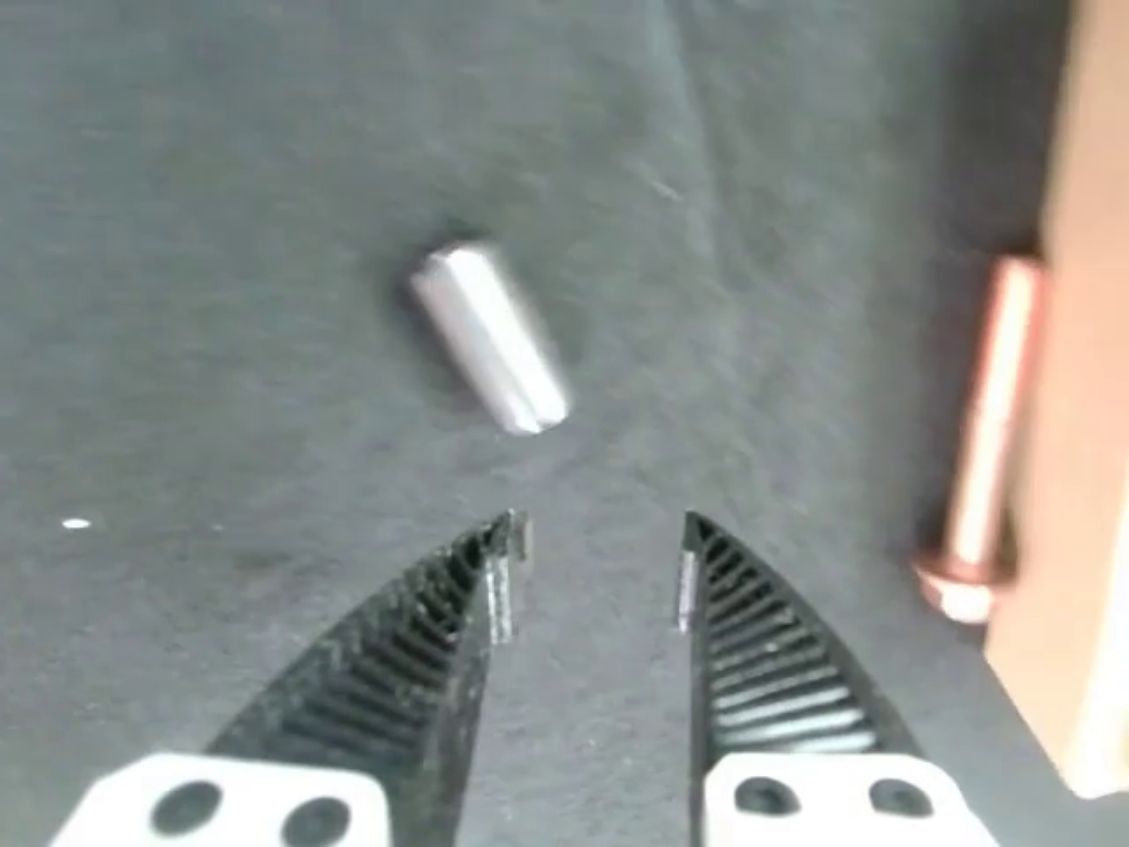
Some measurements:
<question>Length of the grey sleeve? Give it in cm. A rough figure will do. Format: JSON</question>
<answer>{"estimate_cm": 5}</answer>
<question>width of the grey sleeve? Give it in cm. A rough figure will do. Format: JSON</question>
<answer>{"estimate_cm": 2}</answer>
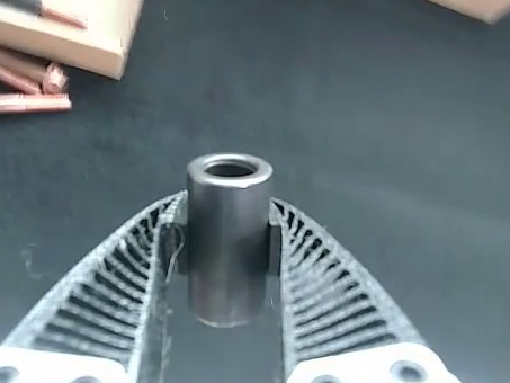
<question>Length of the dark sleeve? Give it in cm. A rough figure will do. Format: JSON</question>
<answer>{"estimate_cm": 4}</answer>
<question>width of the dark sleeve? Give it in cm. A rough figure will do. Format: JSON</question>
<answer>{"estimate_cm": 2}</answer>
